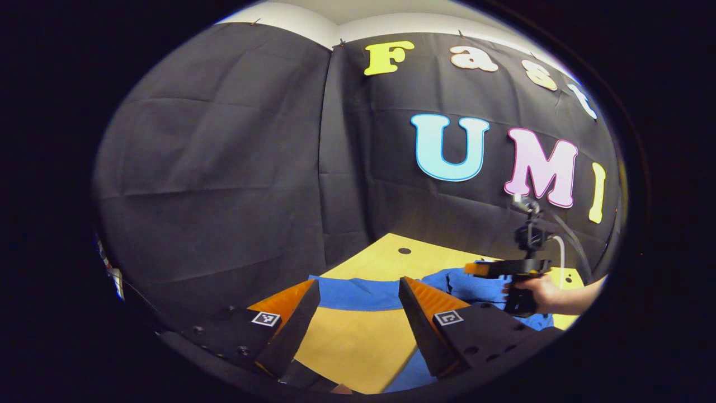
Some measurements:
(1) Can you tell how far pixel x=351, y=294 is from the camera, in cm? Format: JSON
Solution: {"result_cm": 44.2}
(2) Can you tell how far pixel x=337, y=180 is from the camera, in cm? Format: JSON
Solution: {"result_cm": 96.3}
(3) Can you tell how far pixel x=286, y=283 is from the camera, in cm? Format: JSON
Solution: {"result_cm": 83.2}
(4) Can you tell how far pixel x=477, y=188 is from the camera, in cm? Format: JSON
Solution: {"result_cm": 62.6}
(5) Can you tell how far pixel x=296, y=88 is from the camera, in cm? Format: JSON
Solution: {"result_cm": 69.6}
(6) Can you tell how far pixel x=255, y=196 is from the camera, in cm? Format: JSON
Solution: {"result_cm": 68.3}
